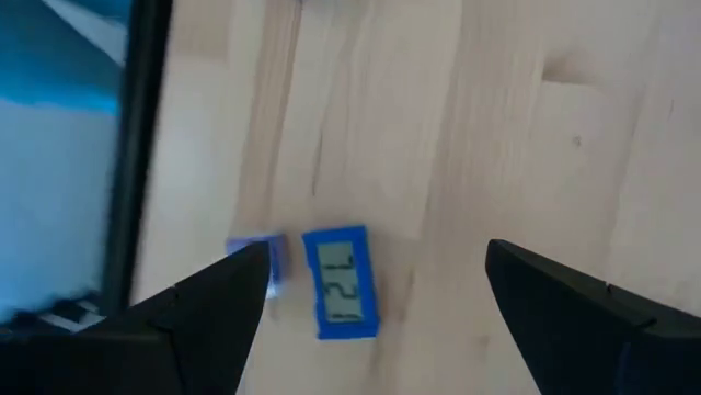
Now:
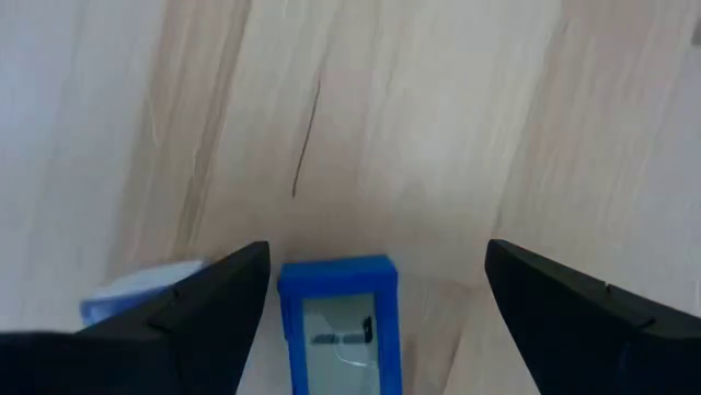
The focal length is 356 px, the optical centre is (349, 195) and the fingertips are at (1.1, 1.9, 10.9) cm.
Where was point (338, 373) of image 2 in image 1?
[338, 285]
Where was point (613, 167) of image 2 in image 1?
[500, 159]
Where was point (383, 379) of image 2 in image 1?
[361, 290]
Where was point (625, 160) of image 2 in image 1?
[508, 154]
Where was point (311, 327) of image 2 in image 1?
[323, 260]
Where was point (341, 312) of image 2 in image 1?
[337, 252]
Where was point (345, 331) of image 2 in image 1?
[339, 263]
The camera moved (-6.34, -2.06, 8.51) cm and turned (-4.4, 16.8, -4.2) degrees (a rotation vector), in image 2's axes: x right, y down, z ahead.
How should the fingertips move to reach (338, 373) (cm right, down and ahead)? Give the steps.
Same point in image 1: (338, 285)
Lens distortion: small
With the camera's turn undone = (338, 285) rotated by (4.4, -16.8, 4.2) degrees = (225, 255)
Shift in y = 255 - 373 = -118 px
Pixels from centre = 255 - 195 = 60 px
Depth = (focal length * move down - pixels from centre * move ahead) / shift = (356 * (-2.06) - 60 * 8.51) / (-118) = (-733.36 - 510.6) / (-118) = -1243.96 / (-118) = 10.5 cm
Right of the camera = (x - centre x) * depth / focal length = (338 - 349) * 10.5 / 356 = -0.3 cm
Down from the camera = (y - centre y) * depth / focal length = (373 - 195) * 10.5 / 356 = 5.2 cm
From the fingertips = (right, down, depth) - fingertips = (-0.3, 5.2, 10.5) - (1.1, 1.9, 10.9) = (-1.4, 3.3, -0.4) cm
Is that point where the fingertips would close? no
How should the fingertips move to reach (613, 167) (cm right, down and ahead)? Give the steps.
Same point in image 1: (500, 159)
Lens distortion: small
With the camera's turn undone = (500, 159) rotated by (4.4, -16.8, 4.2) degrees = (391, 142)
Shift in x = 391 - 613 = -222 px
Pixels from centre = 391 - 349 = 42 px
Depth = (focal length * move right - pixels from centre * move ahead) / shift = (356 * (-6.34) - 42 * 8.51) / (-222) = (-2257.04 - 357.42) / (-222) = -2614.46 / (-222) = 11.8 cm
Right of the camera: about 8.9 cm
Down from the camera: about -0.9 cm
From the fingertips = (right, down, depth) - fingertips = (8.9, -0.9, 11.8) - (1.1, 1.9, 10.9) = (7.8, -2.8, 0.9) cm
Is that point where the fingertips would close? no
